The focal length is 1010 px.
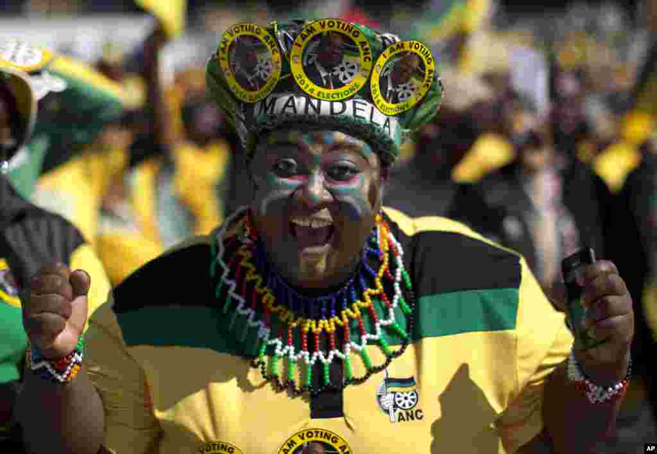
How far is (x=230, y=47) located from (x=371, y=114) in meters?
0.38

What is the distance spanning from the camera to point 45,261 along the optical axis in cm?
319

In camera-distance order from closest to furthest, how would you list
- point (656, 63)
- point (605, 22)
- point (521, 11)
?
point (656, 63) → point (605, 22) → point (521, 11)

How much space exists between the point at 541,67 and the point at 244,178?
220 centimetres

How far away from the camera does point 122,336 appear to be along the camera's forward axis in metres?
2.57

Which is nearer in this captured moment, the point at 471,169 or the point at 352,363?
the point at 352,363

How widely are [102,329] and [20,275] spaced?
2.27 feet

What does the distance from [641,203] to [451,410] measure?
279 centimetres

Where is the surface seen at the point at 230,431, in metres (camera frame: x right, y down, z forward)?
(-0.24, 0.49, 2.44)

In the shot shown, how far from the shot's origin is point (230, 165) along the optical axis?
5.90m

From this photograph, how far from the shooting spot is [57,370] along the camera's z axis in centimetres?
230

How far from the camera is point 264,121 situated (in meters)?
2.46

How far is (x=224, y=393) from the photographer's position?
2480 millimetres

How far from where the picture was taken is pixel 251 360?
2.54 metres

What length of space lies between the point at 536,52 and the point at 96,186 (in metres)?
3.15

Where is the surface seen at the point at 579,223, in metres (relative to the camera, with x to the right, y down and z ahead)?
(1.22, -0.02, 4.89)

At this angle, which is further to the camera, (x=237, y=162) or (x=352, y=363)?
(x=237, y=162)

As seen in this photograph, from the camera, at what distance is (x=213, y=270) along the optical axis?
105 inches

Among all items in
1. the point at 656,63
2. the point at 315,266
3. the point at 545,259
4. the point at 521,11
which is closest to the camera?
the point at 315,266

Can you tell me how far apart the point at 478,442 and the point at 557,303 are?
0.39 meters

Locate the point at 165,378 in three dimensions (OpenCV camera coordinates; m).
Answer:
(-0.41, 0.38, 2.52)

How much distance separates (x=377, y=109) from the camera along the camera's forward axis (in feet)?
8.08
